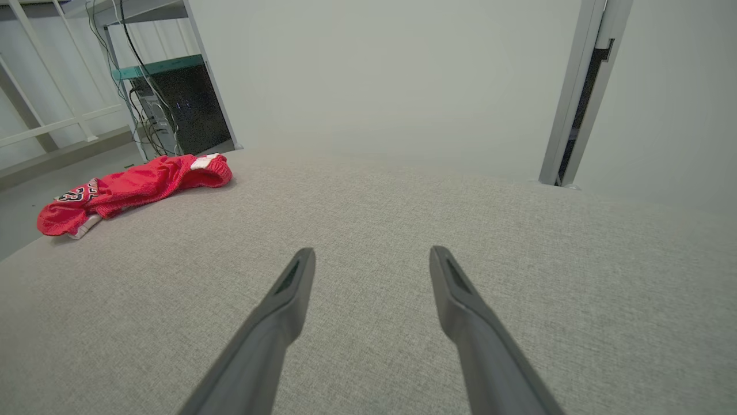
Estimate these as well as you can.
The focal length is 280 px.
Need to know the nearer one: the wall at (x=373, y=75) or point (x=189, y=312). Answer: point (x=189, y=312)
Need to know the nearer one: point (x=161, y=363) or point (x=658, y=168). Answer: point (x=161, y=363)
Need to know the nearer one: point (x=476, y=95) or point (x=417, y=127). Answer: point (x=476, y=95)
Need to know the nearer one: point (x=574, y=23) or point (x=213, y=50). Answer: point (x=574, y=23)
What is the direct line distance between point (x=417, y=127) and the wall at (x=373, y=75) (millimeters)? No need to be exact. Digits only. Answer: 155
